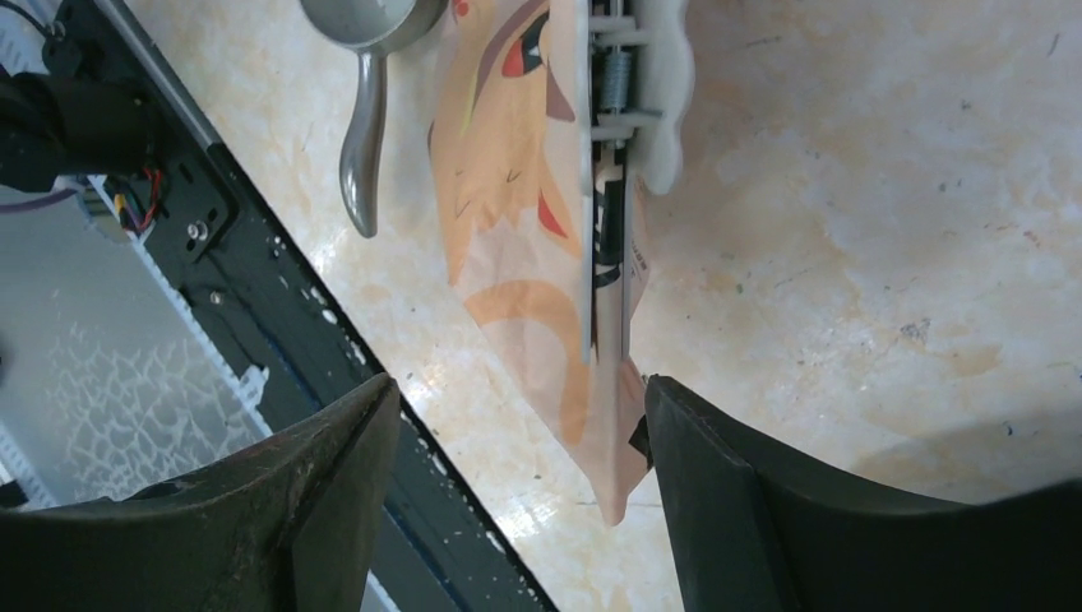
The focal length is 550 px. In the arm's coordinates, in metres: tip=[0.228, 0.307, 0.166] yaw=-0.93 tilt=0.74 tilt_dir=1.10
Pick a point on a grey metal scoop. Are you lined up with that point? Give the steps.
Grey metal scoop: pixel (373, 26)
Where the gripper would land, going straight down: (563, 355)
Offset right in the picture ≈ -0.137 m
Offset up in the picture ≈ 0.132 m
Picture right, in the arm's axes = (cos(yaw), sin(yaw)) = (cos(-0.93), sin(-0.93)) = (0.598, -0.802)
Picture up, in the arm's axes = (-sin(yaw), cos(yaw)) = (0.802, 0.598)
Move = offset right × picture right + offset up × picture up = -0.137 × (0.598, -0.802) + 0.132 × (0.802, 0.598) = (0.024, 0.189) m
Goal = tip + move = (0.228, 0.307) + (0.024, 0.189) = (0.252, 0.496) m
Length of the move = √(0.024² + 0.189²) = 0.191 m
Lined up (within 0.02 m)? 0.191 ≥ 0.02, so no
